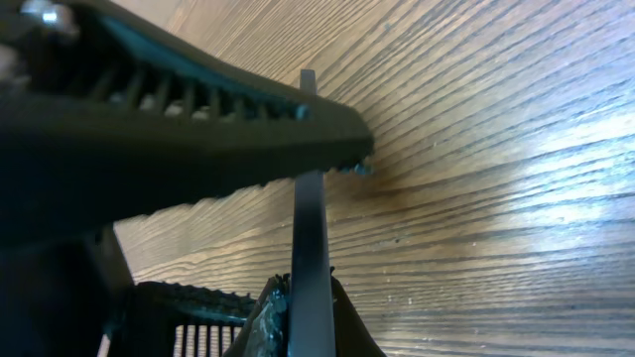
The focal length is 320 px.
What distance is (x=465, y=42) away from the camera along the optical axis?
17.2 cm

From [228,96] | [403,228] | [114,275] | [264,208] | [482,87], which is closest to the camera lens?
[228,96]

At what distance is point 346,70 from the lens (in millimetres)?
231

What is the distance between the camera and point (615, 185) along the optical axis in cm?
12.5

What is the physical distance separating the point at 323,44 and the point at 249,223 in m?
0.166

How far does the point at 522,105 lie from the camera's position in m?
0.151

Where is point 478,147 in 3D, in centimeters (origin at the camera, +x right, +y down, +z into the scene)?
(8.3, -1.5, 16.2)

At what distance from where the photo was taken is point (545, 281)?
13.7 centimetres

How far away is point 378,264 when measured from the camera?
0.195 metres

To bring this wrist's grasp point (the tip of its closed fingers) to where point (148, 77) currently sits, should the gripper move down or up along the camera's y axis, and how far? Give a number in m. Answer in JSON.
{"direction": "up", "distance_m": 0.057}

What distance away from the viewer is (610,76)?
0.426ft

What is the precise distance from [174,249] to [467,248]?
0.350 metres

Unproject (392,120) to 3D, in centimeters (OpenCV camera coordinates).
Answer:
(4.8, -3.5, 20.0)

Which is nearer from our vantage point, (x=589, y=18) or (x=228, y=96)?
(x=228, y=96)

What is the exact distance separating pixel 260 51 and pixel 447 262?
0.254 meters

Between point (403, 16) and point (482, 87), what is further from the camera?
point (403, 16)

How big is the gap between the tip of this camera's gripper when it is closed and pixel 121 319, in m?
0.087

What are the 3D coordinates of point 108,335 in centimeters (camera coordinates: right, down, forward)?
(-8.2, 6.3, 12.6)

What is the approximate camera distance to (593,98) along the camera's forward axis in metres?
0.133

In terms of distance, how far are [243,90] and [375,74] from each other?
158mm

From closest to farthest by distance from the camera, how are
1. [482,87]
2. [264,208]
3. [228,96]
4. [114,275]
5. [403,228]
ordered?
[228,96]
[114,275]
[482,87]
[403,228]
[264,208]

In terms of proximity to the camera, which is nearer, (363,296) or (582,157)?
(582,157)

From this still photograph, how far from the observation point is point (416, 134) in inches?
7.37

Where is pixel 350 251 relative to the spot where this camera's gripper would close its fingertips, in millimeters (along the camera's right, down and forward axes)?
(24, 14, 116)

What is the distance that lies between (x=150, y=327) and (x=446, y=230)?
5.72 inches

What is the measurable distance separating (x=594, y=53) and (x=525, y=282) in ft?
0.335

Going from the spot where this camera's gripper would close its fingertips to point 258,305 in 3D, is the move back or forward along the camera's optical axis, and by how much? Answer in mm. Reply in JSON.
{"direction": "back", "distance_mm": 20}
